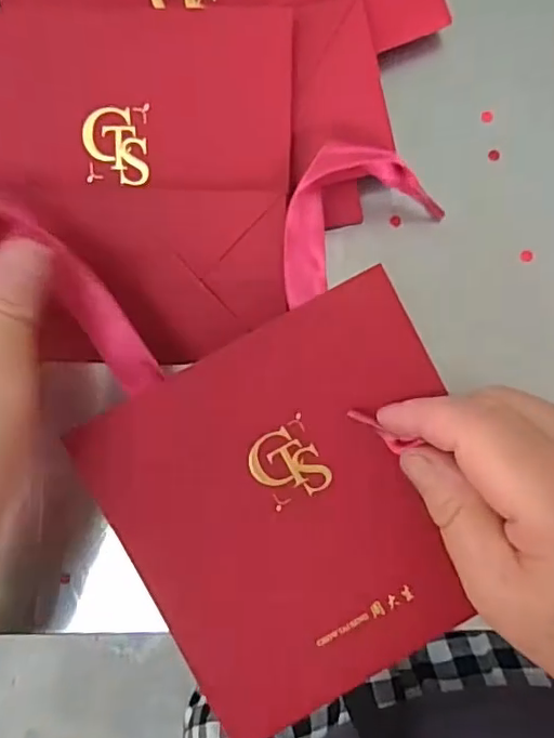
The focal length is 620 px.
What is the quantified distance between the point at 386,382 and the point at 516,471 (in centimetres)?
7.0

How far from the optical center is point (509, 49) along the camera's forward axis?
0.320 meters

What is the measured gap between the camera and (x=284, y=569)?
0.792 ft

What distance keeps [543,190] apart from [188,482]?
0.832 feet

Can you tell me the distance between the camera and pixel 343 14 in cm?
25.4

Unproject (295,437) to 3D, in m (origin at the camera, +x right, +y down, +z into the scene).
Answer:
(0.007, 0.027, 0.241)

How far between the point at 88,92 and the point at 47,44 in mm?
31

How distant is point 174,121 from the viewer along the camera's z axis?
0.832 feet

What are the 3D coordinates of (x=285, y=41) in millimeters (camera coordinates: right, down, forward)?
(3, -129, 248)

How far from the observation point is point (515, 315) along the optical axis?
0.367 metres

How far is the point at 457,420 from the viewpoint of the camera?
0.200 metres

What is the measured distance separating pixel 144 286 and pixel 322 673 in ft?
0.553

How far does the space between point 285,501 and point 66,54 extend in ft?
0.673

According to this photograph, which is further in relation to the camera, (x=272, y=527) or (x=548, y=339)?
(x=548, y=339)

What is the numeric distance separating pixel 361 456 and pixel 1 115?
0.203 m

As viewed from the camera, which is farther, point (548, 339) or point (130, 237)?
point (548, 339)

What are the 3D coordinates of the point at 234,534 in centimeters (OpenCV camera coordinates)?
(-1.7, 6.5, 23.9)

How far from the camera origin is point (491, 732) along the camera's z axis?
12.11 inches

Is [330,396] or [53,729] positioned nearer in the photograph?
[330,396]

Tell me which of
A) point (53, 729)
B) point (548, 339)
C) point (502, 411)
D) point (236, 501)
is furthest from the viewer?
point (53, 729)

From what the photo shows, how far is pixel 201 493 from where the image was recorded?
0.770 feet

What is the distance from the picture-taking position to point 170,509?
0.231 m

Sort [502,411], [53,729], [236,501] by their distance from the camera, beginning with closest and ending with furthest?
[502,411], [236,501], [53,729]
